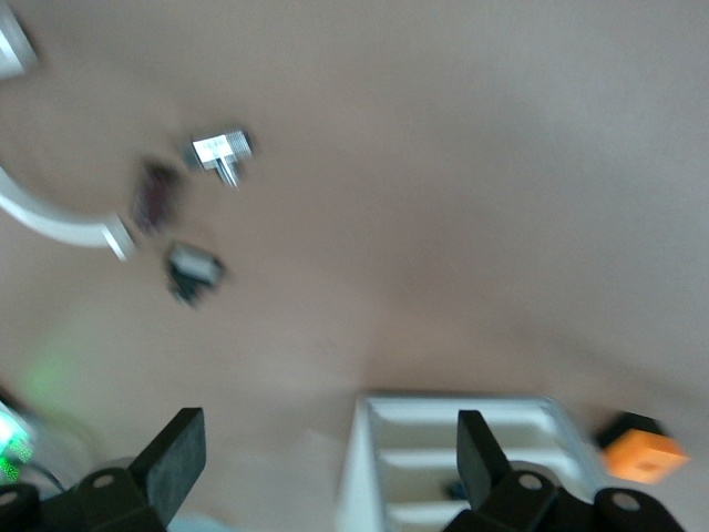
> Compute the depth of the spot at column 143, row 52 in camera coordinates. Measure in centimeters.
33.2 cm
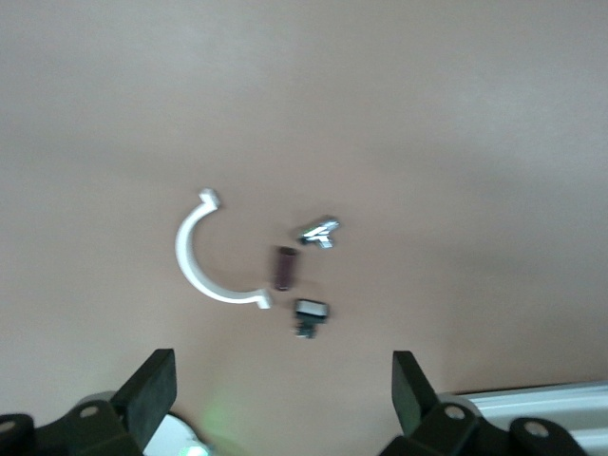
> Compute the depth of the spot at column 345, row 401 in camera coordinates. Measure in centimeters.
65.0 cm
